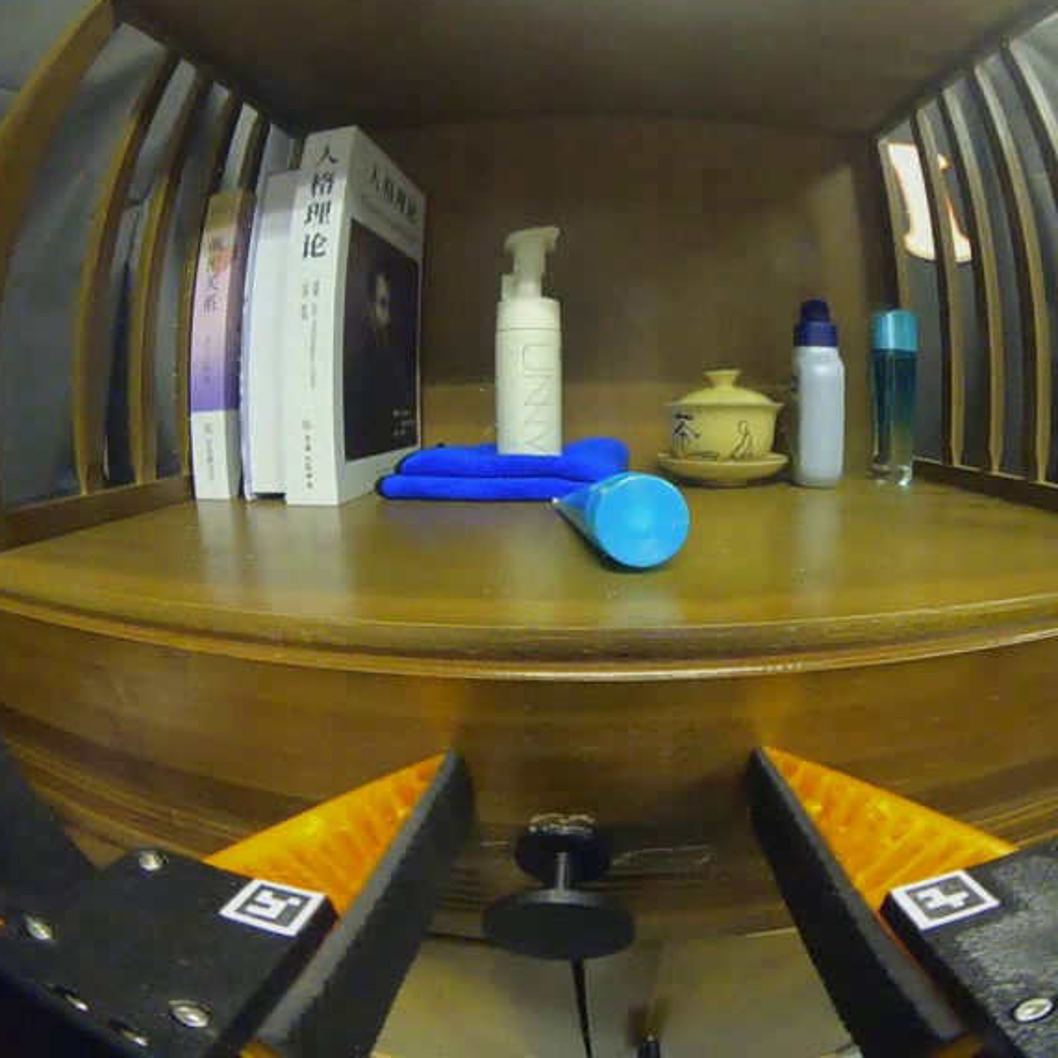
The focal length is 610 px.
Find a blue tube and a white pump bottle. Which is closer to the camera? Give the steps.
Blue tube: pixel (630, 519), depth ≈ 19.7 cm
White pump bottle: pixel (527, 351), depth ≈ 37.5 cm
Compare the depths: 19.7 < 37.5
Closer to the camera: blue tube
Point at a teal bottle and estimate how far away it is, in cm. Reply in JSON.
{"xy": [894, 393], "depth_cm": 39.8}
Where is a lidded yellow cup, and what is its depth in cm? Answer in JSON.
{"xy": [725, 427], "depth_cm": 37.1}
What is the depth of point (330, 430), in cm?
31.6
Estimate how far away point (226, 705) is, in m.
0.141
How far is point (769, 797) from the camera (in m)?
0.123
